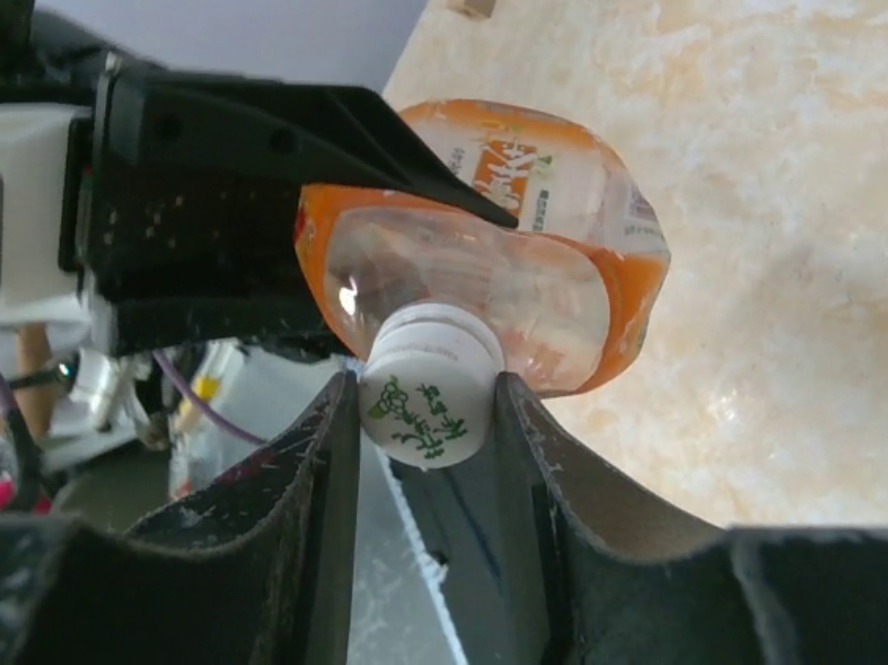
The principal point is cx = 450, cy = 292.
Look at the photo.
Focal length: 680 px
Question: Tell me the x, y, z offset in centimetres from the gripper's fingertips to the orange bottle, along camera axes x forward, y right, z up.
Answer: (2.8, 1.4, 1.9)

